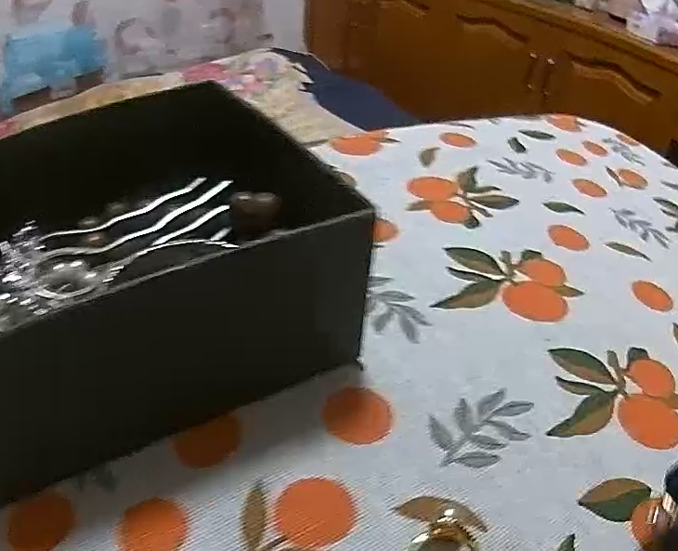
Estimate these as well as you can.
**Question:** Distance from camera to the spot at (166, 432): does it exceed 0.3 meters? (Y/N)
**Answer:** N.

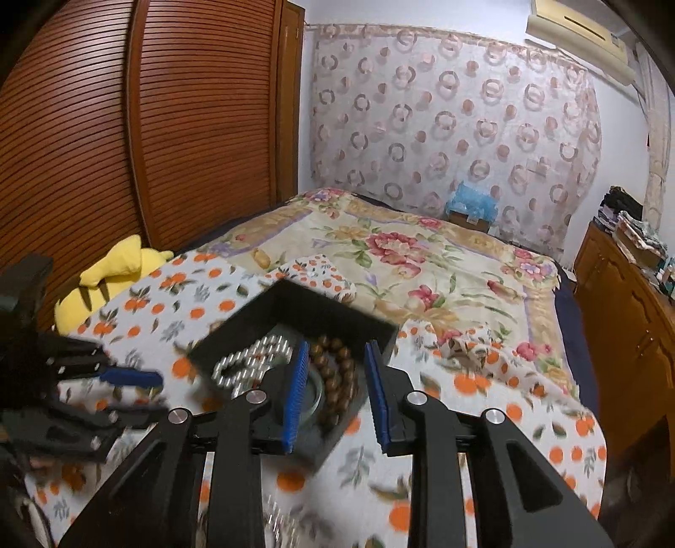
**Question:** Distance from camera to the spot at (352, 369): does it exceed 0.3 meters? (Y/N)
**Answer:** N.

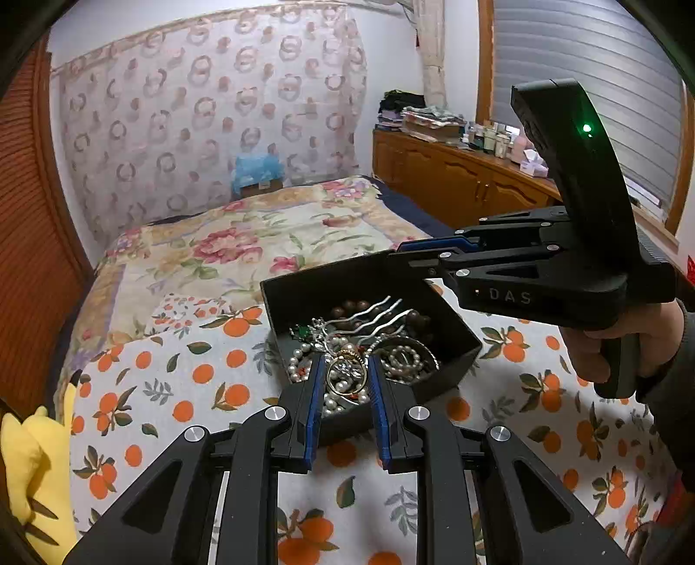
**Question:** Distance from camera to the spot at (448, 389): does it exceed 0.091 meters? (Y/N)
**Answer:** Y.

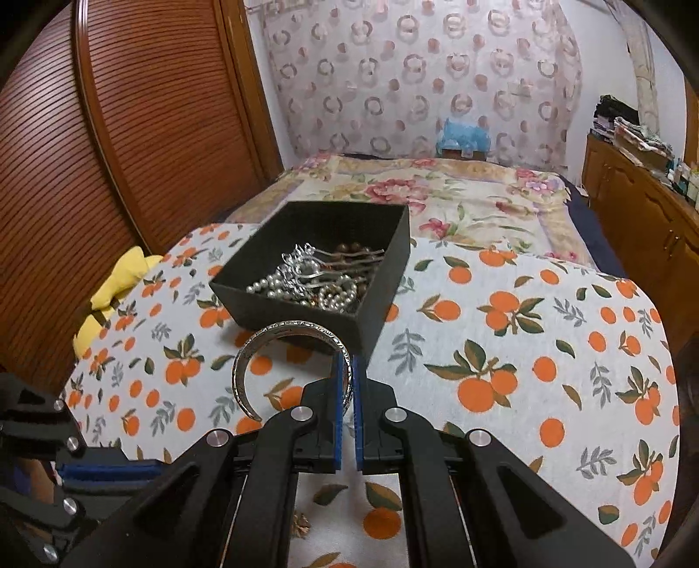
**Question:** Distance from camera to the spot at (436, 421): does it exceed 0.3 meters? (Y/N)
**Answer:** N.

